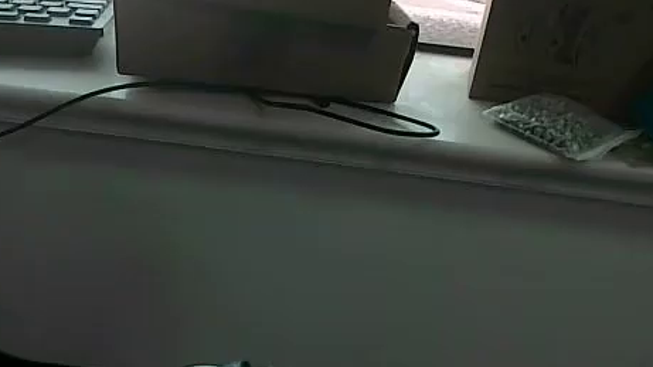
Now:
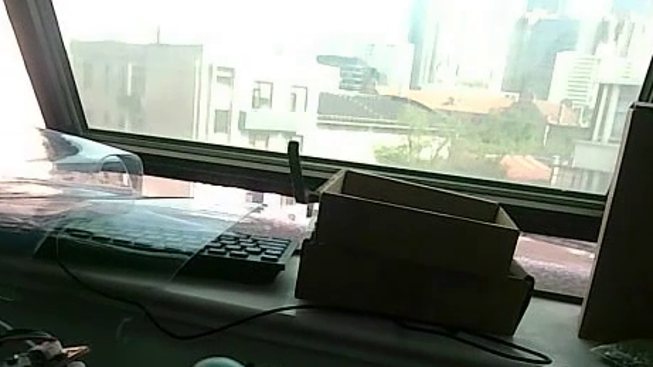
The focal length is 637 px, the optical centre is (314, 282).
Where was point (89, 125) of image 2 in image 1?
out of view
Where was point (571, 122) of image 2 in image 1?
out of view
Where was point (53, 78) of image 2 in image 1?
out of view
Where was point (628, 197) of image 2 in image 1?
out of view
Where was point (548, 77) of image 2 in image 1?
out of view
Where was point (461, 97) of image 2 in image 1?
out of view
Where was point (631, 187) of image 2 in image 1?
out of view
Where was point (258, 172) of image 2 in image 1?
out of view
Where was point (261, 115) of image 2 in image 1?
out of view
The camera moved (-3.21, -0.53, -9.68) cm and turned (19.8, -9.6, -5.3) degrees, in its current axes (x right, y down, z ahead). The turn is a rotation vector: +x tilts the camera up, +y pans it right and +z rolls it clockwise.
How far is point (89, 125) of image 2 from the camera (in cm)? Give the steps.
In image 1: out of view, so can't triangulate
Estimated depth ≈ 116.0 cm
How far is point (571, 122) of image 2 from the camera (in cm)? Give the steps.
In image 1: out of view, so can't triangulate
Estimated depth ≈ 93.0 cm
